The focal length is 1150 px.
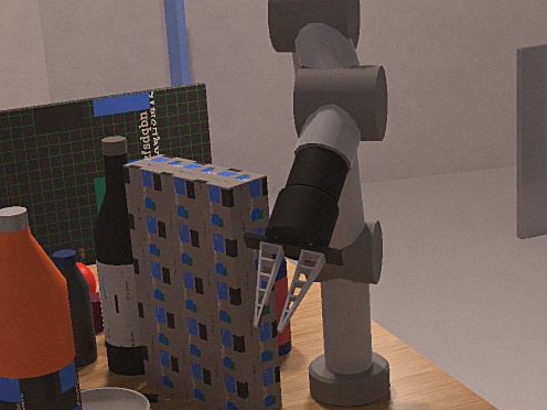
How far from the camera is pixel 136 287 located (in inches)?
55.30

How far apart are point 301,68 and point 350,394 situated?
0.414 m

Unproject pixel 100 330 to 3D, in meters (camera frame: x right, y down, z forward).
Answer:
(-0.241, 0.175, 1.611)

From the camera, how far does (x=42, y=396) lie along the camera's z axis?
1124mm

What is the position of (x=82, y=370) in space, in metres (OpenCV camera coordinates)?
(-0.248, 0.215, 1.492)

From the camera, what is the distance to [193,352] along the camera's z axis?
4.451 ft

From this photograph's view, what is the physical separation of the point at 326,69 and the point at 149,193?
1.035ft

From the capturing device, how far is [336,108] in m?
1.100

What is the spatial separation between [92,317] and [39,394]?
0.385 m

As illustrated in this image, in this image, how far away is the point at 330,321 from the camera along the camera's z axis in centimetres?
134.2

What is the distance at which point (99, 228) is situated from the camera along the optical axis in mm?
1425

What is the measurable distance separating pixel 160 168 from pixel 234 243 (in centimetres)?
14.4

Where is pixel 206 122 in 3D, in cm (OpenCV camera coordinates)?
(-12.3, -15.1, 212.2)

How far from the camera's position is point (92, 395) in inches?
53.64

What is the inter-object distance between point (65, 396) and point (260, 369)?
0.264 meters

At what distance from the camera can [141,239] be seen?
1.372m

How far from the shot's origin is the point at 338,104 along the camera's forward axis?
3.613ft

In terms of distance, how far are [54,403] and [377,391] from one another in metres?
0.402
